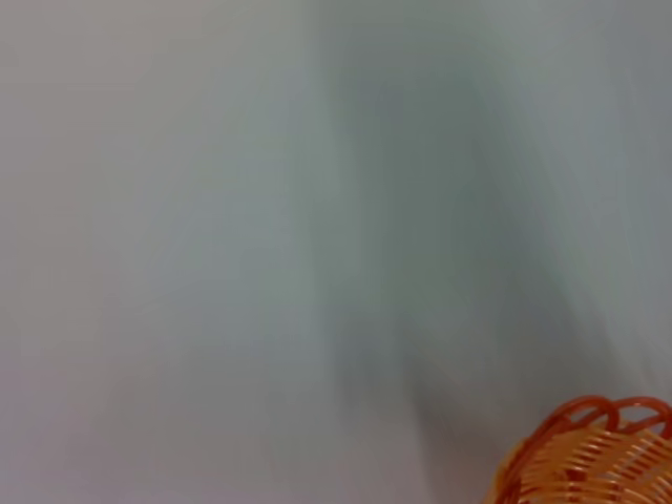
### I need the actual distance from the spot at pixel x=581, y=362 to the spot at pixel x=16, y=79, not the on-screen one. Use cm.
Approximately 30.0 cm

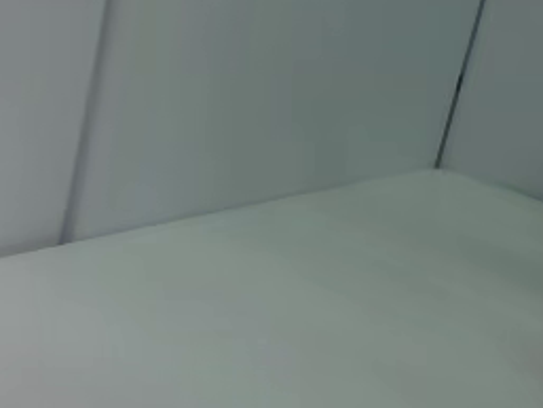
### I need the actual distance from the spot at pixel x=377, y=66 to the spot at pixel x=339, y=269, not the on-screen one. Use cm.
Approximately 19.0 cm

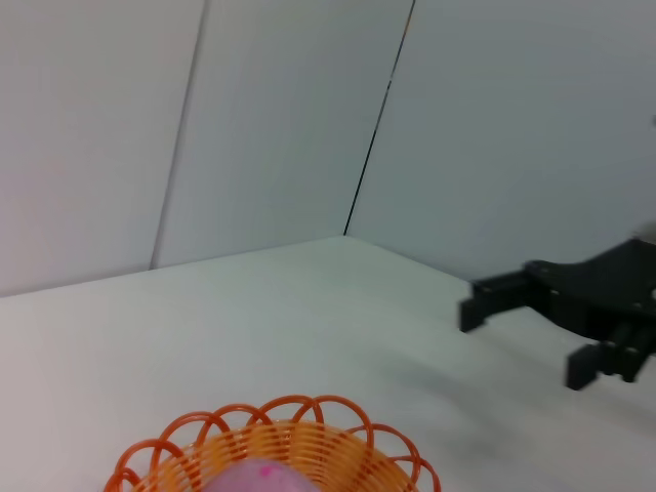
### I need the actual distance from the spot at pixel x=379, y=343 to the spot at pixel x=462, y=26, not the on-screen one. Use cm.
Approximately 47.5 cm

